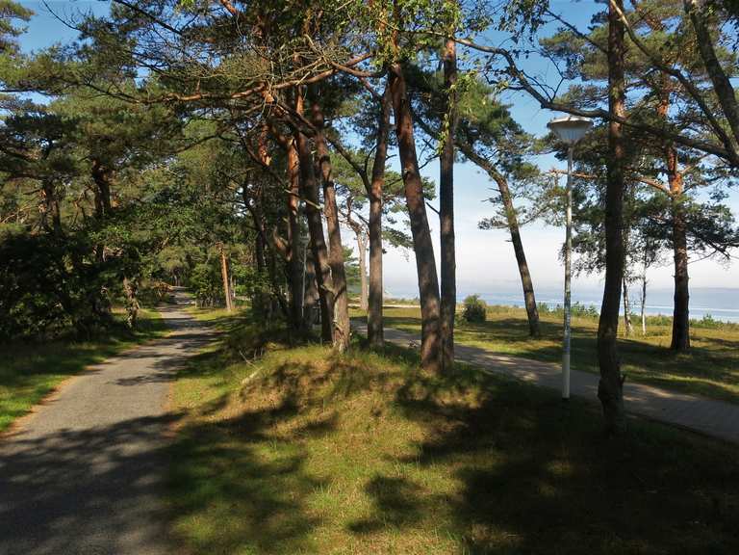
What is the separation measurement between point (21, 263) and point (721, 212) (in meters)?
20.9

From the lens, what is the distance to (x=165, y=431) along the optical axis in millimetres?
7918

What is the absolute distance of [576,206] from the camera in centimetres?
2162

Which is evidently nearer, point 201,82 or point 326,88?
point 201,82

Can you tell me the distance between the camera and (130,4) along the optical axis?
8.84 m

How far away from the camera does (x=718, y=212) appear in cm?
1509

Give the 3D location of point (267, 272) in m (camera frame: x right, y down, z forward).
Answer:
(-4.18, -0.22, 22.59)

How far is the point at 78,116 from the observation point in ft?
51.1

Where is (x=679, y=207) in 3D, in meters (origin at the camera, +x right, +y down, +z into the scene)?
(8.73, -1.96, 15.45)

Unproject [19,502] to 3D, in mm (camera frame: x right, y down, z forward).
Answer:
(-3281, 2108, 5152)

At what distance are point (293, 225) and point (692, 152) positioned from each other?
10713mm

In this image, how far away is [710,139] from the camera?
1035 cm

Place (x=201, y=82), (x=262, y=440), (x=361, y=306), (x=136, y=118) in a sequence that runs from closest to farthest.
(x=262, y=440) → (x=201, y=82) → (x=136, y=118) → (x=361, y=306)

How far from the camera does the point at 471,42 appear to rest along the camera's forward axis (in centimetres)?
637

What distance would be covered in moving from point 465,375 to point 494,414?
2165 mm

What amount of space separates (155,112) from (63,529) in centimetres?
846

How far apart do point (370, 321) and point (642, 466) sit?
8212mm

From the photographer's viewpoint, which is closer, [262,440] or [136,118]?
[262,440]

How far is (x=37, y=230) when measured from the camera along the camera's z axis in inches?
902

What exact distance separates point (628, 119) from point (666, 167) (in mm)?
10737

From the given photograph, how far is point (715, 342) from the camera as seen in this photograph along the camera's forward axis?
22031 millimetres

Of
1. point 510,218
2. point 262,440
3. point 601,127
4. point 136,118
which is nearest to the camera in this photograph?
point 262,440

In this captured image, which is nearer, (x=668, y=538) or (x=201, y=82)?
(x=668, y=538)
